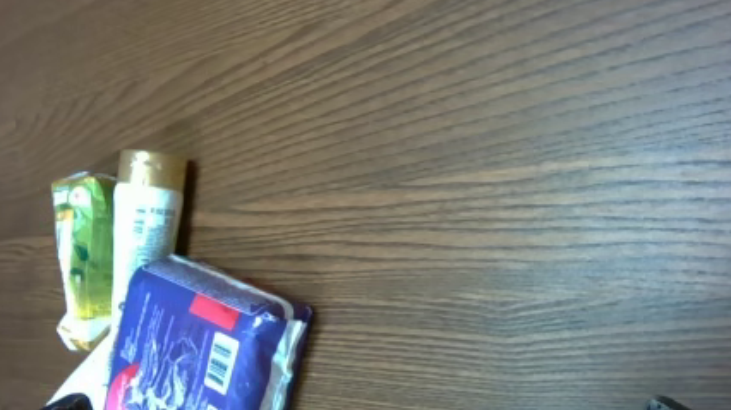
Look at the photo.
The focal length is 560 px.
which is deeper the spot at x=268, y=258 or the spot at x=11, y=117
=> the spot at x=11, y=117
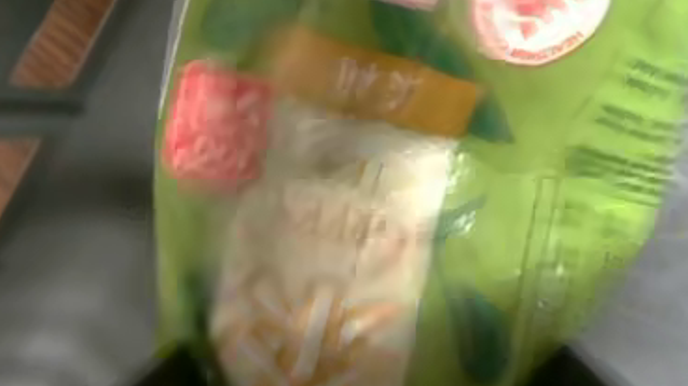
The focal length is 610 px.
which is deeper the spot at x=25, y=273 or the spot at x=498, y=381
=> the spot at x=25, y=273
